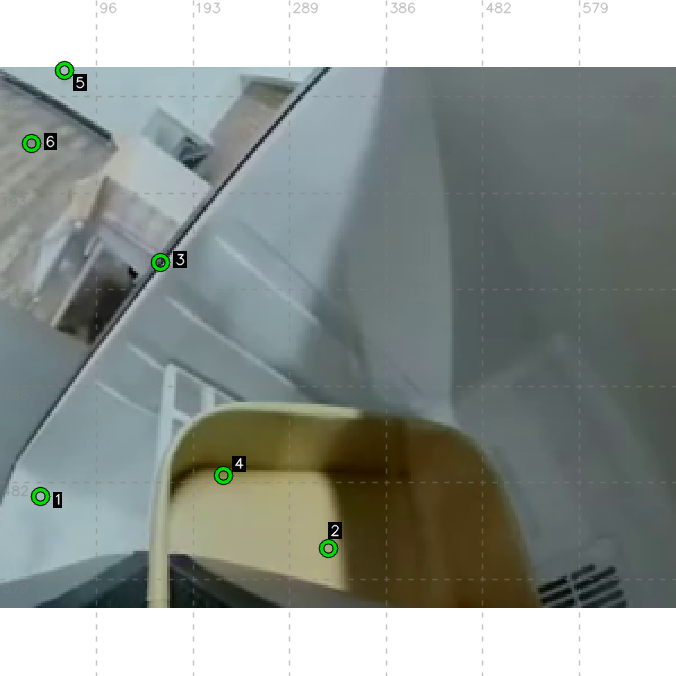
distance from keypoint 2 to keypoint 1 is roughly 268 mm
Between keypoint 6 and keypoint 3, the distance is 3023 mm.
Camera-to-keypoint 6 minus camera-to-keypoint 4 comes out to 1671 mm.
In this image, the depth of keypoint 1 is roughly 213 mm.
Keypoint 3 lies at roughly 158 mm from the camera.
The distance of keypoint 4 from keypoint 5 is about 4116 mm.
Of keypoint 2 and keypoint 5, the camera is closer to keypoint 2.
